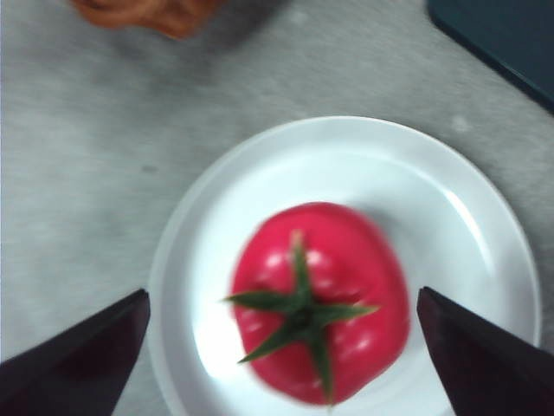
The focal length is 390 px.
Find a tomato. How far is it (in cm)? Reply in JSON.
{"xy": [320, 296], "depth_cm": 14.8}
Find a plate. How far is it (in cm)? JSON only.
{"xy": [454, 234], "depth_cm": 19.5}
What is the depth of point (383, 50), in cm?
23.2
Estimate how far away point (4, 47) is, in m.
0.319
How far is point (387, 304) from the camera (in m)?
0.146
